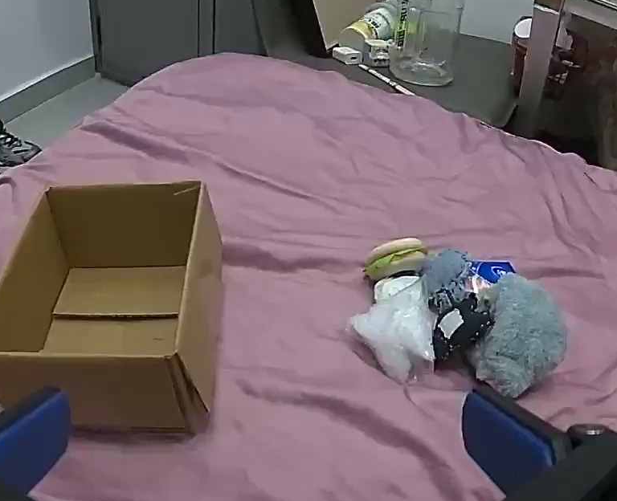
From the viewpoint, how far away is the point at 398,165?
712 millimetres

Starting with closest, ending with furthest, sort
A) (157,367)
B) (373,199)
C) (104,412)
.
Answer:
(157,367) → (104,412) → (373,199)

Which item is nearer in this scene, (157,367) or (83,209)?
(157,367)

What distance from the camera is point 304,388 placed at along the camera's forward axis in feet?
1.454

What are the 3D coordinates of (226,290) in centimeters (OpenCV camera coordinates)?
(-7.3, 3.6, 53.2)

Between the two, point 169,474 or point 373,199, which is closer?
point 169,474

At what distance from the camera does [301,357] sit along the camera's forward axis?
471mm

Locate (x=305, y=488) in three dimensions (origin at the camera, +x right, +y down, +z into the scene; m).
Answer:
(0.000, 0.161, 0.383)

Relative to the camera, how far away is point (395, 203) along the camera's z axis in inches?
25.78

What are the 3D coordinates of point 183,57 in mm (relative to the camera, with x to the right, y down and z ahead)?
(-359, -564, 1655)

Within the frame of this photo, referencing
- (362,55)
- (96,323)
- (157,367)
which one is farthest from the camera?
(362,55)

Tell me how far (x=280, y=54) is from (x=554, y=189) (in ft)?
1.786

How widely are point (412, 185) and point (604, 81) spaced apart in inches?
22.95

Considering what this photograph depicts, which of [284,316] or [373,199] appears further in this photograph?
[373,199]

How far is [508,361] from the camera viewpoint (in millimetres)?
430

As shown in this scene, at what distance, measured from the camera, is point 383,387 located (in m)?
0.442

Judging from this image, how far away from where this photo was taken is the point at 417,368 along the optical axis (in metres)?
0.463

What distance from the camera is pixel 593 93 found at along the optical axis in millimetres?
1038

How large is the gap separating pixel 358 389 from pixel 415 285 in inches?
3.93

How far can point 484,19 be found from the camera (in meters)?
1.189

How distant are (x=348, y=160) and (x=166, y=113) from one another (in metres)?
0.254

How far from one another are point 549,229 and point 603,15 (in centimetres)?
31.1

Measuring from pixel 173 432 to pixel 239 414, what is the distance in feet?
0.167
